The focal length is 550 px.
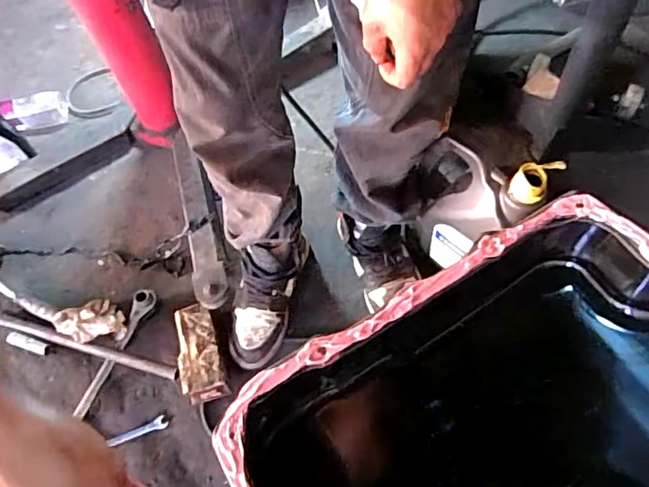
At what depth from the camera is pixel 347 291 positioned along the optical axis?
3.525ft

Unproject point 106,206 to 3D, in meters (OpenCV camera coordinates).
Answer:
(-0.465, -0.080, 1.168)

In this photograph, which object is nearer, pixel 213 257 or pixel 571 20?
pixel 213 257

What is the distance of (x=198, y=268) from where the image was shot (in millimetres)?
1005

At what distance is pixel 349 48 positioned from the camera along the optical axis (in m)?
0.617

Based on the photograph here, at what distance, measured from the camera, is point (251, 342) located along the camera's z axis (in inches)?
36.67

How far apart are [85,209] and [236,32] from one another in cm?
75.1

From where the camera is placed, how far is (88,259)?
1.095m

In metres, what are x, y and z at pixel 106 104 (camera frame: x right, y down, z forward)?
(-0.539, -0.343, 1.354)

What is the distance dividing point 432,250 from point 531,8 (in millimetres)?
857

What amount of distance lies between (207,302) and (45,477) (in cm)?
77.2

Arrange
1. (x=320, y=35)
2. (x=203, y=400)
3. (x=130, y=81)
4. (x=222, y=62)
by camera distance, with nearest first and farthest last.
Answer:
(x=222, y=62), (x=203, y=400), (x=130, y=81), (x=320, y=35)

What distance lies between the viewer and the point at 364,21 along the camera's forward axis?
512 millimetres

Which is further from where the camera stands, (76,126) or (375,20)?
(76,126)

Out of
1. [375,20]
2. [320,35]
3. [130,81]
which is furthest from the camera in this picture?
[320,35]

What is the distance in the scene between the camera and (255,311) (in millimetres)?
945

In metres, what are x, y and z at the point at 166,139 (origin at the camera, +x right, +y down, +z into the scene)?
(-0.349, -0.230, 1.212)

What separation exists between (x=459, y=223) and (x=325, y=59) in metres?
0.651

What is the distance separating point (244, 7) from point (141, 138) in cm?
77.2

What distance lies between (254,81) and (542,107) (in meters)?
0.721

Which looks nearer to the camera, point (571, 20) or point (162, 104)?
point (162, 104)

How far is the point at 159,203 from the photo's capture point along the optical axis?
1.171 m

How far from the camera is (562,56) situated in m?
1.217
